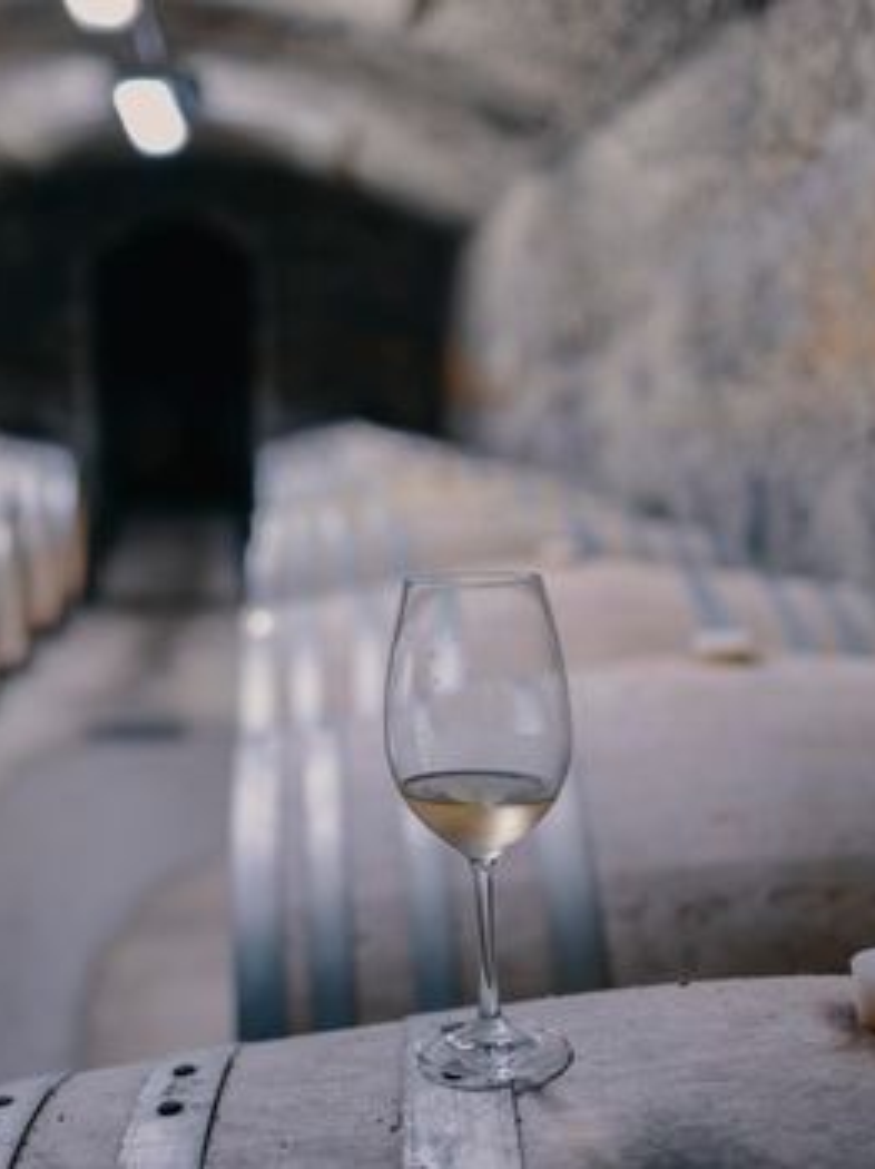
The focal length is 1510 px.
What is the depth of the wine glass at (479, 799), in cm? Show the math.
Endpoints: (479, 570), (476, 1091)
True span ≈ 39.5 cm
Span in the image = √((479 − 476)² + (1091 − 570)²) = 521 px
Distance = focal length × true span ÷ span in the image = 1510 × 39.5 ÷ 521 = 114.5 cm
